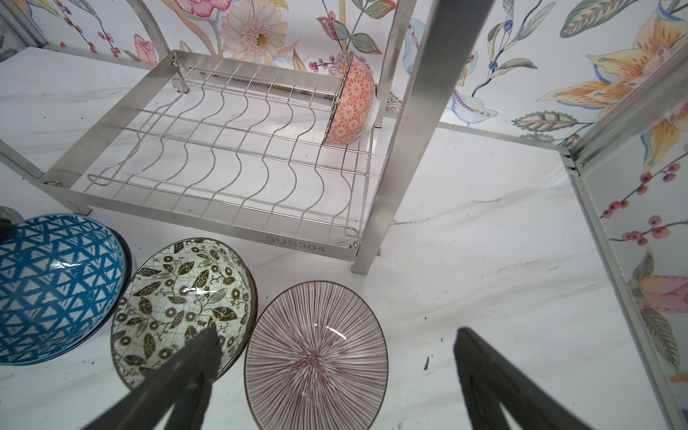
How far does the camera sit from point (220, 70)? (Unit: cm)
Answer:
roughly 43.4 centimetres
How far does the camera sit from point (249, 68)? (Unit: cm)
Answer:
roughly 42.5 centimetres
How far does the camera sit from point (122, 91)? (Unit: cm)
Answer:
roughly 46.1 centimetres
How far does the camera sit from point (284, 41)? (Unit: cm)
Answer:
roughly 45.4 centimetres
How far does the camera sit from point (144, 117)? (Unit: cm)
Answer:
roughly 42.6 centimetres
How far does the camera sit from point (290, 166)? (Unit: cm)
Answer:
roughly 37.8 centimetres
